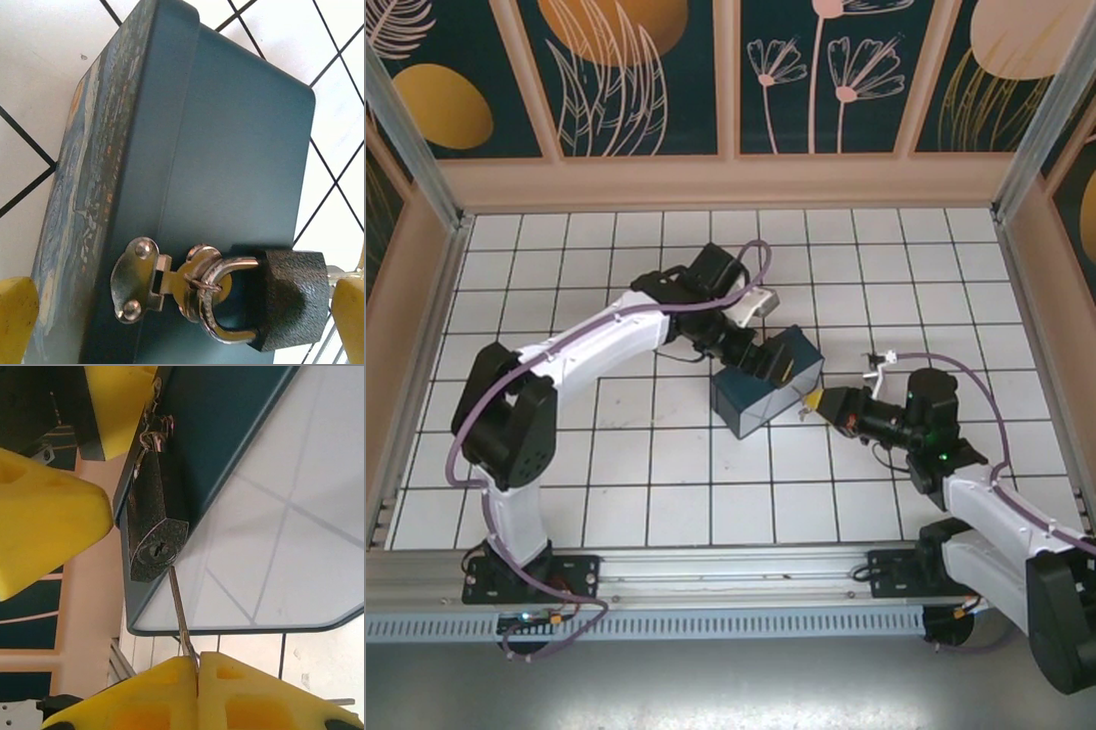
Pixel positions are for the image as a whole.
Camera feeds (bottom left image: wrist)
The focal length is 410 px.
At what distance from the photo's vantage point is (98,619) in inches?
31.83

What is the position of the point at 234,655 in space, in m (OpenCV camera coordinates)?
(0.045, 0.090, 0.345)

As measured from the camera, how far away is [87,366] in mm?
191

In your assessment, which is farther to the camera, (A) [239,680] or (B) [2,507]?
(B) [2,507]

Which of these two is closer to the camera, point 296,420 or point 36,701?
point 296,420

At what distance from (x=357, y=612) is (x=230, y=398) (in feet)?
0.53

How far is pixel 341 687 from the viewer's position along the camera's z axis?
226 millimetres

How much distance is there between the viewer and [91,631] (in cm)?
80.9

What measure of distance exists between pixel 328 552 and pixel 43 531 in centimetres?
9.8

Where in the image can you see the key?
(181, 621)

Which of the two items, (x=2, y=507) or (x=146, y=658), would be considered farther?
(x=146, y=658)

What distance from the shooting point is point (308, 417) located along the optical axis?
0.292 ft

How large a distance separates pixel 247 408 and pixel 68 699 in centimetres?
49.8

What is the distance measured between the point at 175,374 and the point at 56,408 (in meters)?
0.10

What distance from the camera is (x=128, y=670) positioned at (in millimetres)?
673

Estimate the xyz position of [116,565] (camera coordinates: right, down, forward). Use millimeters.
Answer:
(-129, 34, 798)

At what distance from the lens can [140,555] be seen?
11.8 centimetres

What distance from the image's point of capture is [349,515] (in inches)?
5.00
